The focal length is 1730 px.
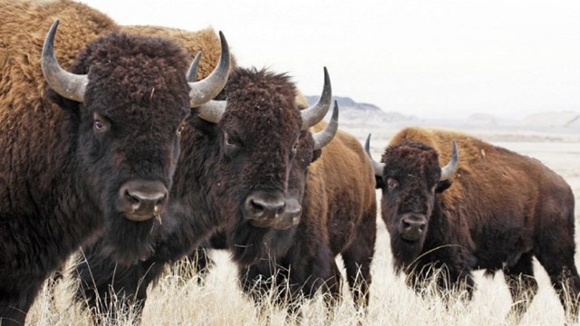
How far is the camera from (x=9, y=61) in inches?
387

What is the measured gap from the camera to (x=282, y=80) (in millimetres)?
13070

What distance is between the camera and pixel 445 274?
19312mm

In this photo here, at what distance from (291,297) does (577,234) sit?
24560 millimetres

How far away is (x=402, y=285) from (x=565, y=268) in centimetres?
335

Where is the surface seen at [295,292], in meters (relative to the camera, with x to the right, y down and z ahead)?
(0.05, 1.14, 15.34)

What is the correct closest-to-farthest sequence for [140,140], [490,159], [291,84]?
[140,140], [291,84], [490,159]

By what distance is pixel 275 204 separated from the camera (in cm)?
1155

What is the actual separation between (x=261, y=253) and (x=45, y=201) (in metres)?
3.77

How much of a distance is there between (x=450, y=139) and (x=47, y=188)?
42.6 feet

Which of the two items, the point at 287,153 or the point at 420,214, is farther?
the point at 420,214

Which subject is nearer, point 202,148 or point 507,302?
point 202,148

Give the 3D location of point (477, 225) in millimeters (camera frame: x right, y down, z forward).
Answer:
(2292, 771, 21187)

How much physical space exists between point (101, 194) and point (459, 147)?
1321 cm

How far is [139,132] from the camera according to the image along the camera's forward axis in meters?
9.06

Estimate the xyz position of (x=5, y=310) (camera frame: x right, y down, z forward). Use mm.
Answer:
(-1572, 815, 9570)

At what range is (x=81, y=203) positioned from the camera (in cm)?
974

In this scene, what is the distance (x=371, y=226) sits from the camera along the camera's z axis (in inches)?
813

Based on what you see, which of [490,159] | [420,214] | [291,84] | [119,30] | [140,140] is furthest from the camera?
[490,159]

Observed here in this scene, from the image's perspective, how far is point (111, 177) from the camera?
30.2ft

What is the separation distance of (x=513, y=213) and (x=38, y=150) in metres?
13.0

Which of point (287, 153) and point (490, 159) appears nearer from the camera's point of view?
point (287, 153)

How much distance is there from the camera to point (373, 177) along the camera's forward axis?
65.5 ft
